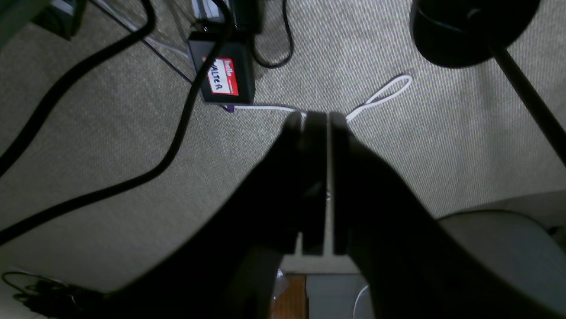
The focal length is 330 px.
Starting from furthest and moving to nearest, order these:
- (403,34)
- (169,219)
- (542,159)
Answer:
(169,219), (542,159), (403,34)

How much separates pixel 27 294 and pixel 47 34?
174.3cm

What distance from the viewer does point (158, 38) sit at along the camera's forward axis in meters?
0.645

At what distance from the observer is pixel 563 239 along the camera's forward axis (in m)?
1.143

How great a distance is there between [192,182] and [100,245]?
0.625 metres

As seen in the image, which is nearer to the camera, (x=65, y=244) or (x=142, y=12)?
(x=142, y=12)

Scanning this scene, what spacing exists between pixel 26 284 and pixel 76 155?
47.52 inches

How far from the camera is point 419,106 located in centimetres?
72.7

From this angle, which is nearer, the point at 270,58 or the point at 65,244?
the point at 270,58

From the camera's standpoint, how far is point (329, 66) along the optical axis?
0.665 metres

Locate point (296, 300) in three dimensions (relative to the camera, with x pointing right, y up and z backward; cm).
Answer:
(6.9, -68.4, -156.8)

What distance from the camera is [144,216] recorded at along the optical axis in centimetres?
116.4

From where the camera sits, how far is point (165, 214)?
115.2cm

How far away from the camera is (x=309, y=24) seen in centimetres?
60.2

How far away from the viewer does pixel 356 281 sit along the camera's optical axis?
1.542m

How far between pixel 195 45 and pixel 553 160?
3.193ft

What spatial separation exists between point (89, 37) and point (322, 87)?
454 millimetres

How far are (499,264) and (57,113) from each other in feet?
4.160

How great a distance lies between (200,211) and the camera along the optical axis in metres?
1.130

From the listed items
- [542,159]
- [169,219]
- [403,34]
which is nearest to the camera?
[403,34]

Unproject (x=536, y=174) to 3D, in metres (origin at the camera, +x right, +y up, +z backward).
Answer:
(0.763, -0.045, -0.889)

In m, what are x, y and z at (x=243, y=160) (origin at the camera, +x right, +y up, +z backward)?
(-0.104, -0.005, -0.912)

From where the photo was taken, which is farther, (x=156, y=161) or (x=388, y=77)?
(x=156, y=161)
